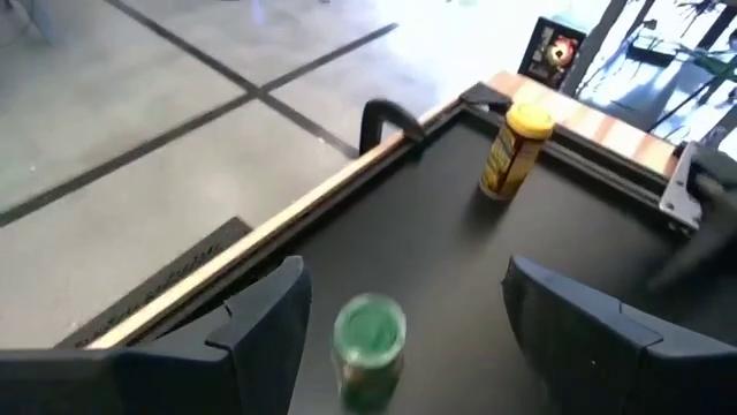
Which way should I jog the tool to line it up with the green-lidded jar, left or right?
left

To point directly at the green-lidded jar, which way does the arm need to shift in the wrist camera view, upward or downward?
down

